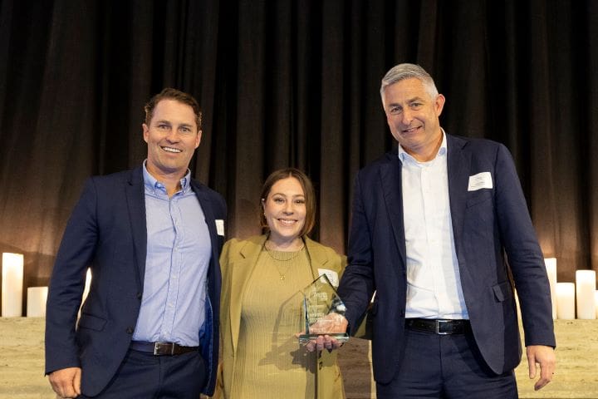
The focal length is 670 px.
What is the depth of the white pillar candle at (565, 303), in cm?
328.7
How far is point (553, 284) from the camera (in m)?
3.250
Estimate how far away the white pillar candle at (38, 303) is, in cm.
322.9
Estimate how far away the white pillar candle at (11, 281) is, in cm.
322.3
